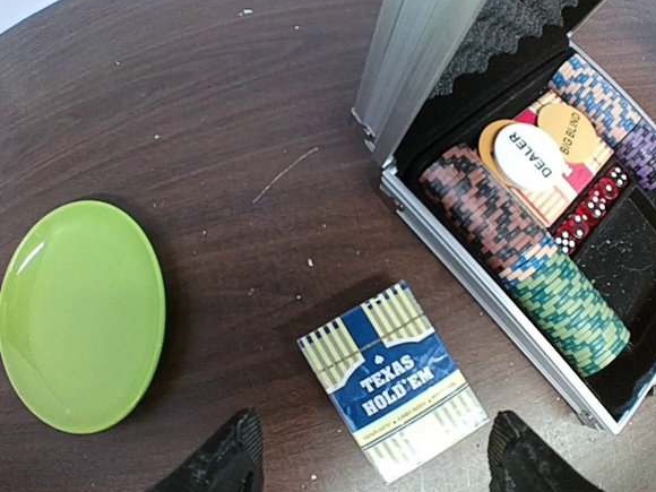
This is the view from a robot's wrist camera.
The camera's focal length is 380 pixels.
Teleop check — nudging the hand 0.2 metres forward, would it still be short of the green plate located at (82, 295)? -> No
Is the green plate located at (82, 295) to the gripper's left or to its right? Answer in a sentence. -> The side of the gripper that the green plate located at (82, 295) is on is the left.
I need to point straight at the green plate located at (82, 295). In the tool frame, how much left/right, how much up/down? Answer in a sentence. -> It's 0.196 metres to the left and 0.033 metres down in the gripper's frame.
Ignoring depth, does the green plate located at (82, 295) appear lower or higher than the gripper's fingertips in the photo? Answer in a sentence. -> The green plate located at (82, 295) is higher in the photo.
